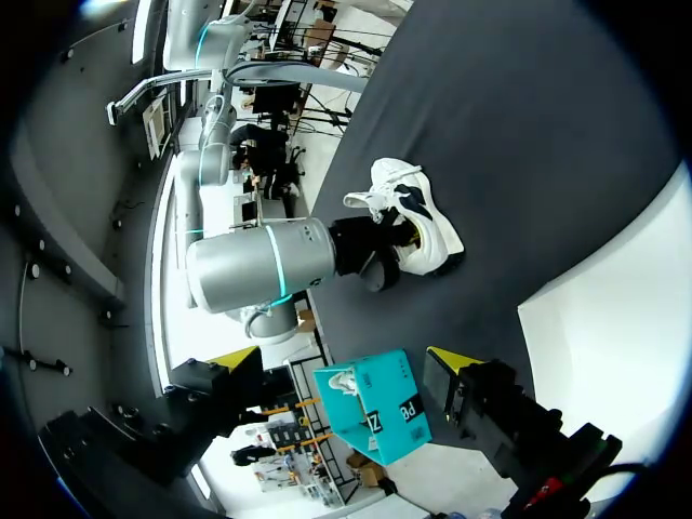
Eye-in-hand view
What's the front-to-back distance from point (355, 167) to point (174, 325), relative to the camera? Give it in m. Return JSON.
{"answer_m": 1.98}

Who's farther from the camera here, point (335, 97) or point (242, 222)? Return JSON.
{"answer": "point (242, 222)"}

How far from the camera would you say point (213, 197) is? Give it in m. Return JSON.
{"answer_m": 3.73}

